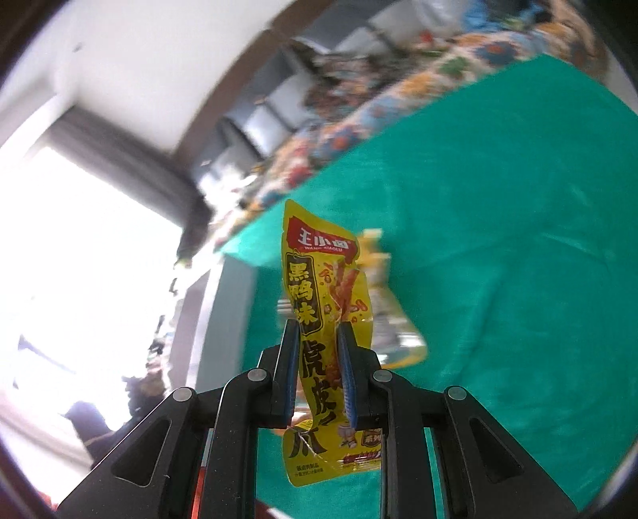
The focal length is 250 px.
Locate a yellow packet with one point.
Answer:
(319, 288)

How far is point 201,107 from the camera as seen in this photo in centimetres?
127.3

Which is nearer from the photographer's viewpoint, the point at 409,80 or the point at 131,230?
the point at 409,80

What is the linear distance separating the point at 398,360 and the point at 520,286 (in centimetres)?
13.4

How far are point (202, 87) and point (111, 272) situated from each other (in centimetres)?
153.3

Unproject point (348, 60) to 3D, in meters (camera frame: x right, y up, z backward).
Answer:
(0.148, 0.899, -0.812)

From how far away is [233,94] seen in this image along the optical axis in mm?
1166

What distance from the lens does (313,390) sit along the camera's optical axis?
0.347 ft

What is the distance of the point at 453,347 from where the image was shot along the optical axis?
0.183 metres

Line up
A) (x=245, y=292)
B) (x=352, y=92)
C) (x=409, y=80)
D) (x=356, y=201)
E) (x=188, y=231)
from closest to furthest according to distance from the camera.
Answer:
1. (x=356, y=201)
2. (x=245, y=292)
3. (x=409, y=80)
4. (x=352, y=92)
5. (x=188, y=231)

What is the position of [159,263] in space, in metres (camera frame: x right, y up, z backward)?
(-1.283, 0.005, -1.748)

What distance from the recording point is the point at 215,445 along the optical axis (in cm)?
4.5

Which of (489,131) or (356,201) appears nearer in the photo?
(489,131)

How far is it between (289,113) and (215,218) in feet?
2.981

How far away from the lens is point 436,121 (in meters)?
0.328

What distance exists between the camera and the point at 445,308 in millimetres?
207

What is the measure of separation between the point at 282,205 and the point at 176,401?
23.16 inches

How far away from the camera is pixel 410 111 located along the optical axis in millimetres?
576
